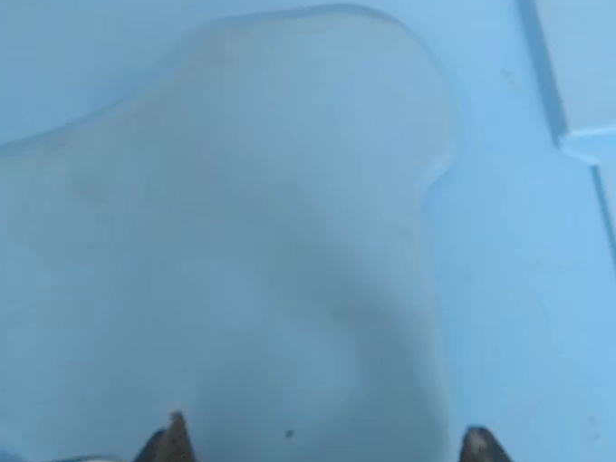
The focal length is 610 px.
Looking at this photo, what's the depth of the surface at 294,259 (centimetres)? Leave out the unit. 11.3
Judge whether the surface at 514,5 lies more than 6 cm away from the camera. yep
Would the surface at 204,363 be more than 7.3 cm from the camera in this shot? yep
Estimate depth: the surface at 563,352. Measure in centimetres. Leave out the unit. 11.7
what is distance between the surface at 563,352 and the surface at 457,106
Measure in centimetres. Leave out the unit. 4.7
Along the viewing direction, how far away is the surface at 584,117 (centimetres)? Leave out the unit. 11.9
